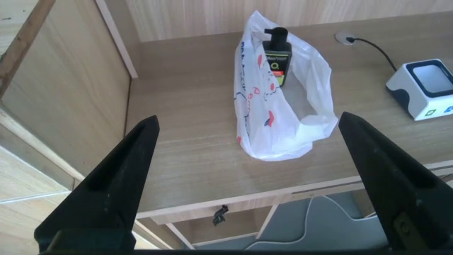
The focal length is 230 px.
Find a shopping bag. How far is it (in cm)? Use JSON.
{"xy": [283, 128], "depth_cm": 34.5}
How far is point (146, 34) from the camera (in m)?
0.63
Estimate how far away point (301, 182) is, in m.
0.42
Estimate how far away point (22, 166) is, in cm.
22.7
